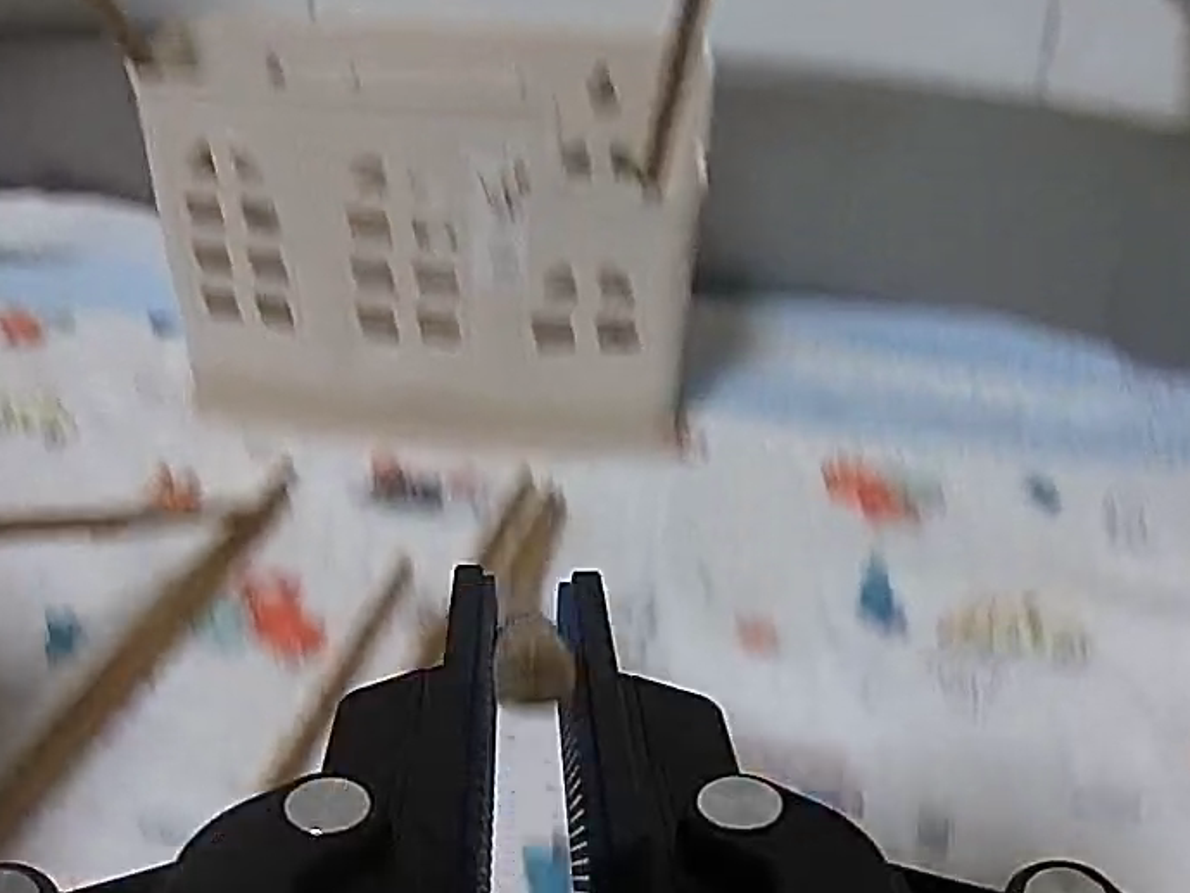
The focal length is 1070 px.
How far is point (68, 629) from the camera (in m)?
0.315
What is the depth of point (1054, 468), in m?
0.383
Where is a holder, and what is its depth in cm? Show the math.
Position in the image: (430, 251)
Edges: (163, 221), (693, 242)
Span in pixels = sqrt((693 - 163)**2 + (242 - 221)**2) = 530 px
Physical span ~ 18.6 cm
Depth = focal length * physical span / span in pixels = 1070 * 18.6 / 530 = 37.6 cm
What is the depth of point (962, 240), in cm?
44.3
